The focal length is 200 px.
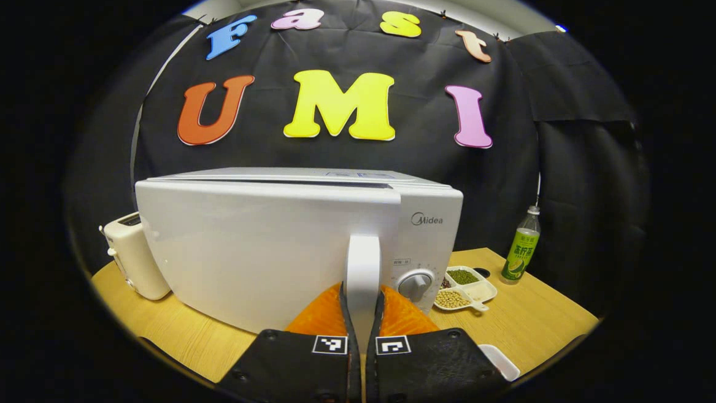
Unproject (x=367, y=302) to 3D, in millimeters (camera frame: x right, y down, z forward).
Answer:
(5, 74, 112)

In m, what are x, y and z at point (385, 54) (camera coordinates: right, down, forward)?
(0.095, -0.632, 0.539)

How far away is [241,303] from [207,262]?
6.1 cm

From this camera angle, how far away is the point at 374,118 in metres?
0.573

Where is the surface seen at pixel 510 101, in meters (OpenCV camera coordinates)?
(0.675, -0.513, 0.563)

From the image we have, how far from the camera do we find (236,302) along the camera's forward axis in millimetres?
153

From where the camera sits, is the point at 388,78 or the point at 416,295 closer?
the point at 416,295

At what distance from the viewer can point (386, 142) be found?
22.91 inches

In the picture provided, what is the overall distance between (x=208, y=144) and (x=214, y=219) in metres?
0.560

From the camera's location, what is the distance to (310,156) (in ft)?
1.846

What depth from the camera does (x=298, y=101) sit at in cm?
53.2

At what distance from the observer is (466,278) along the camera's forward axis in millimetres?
347

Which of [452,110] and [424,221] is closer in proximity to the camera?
[424,221]

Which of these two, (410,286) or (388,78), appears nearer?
(410,286)

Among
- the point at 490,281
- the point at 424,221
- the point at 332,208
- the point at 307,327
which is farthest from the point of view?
the point at 490,281

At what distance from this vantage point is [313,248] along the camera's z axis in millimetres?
137

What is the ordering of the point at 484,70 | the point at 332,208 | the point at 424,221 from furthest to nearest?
the point at 484,70, the point at 424,221, the point at 332,208

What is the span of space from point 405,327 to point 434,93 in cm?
76.1

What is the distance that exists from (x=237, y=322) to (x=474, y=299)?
15.07 inches

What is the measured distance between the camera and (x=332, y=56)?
1.692 ft

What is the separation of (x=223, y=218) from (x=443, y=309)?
34.9 centimetres

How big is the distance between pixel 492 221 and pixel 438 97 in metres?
0.577

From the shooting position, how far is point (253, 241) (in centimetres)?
13.5
